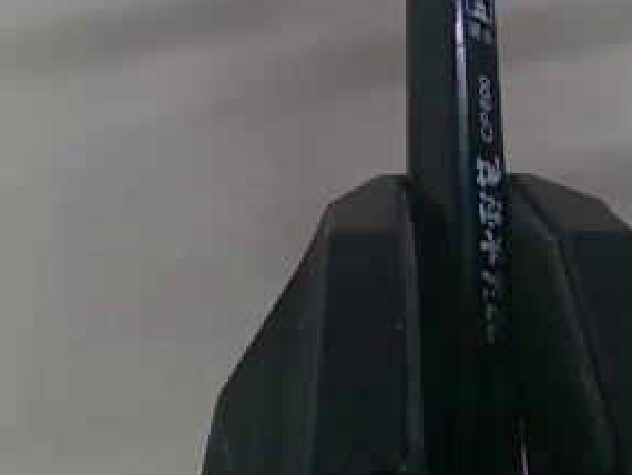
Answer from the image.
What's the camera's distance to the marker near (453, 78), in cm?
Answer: It's about 9.4 cm away.
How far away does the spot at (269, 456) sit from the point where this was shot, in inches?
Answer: It's roughly 2.5 in from the lens.
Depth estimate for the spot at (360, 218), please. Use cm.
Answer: Depth: 8.6 cm.
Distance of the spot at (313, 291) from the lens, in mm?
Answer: That's 75 mm.
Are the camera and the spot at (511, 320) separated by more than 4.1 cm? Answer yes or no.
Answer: Yes.
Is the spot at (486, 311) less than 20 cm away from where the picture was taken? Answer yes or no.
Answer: Yes.
